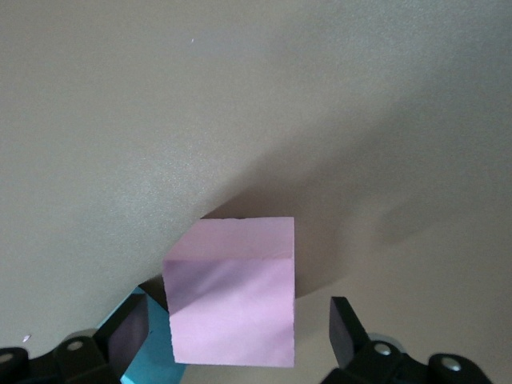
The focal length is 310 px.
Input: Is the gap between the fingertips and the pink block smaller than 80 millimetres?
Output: Yes.
